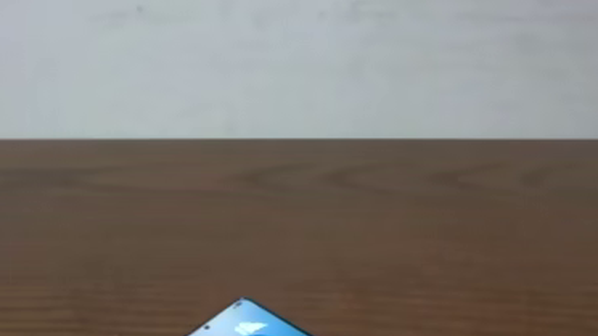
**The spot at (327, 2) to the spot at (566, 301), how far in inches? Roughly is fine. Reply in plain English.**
roughly 15 inches

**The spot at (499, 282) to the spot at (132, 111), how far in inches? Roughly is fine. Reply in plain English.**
roughly 17 inches

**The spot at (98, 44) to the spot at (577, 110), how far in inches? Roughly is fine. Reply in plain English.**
roughly 22 inches

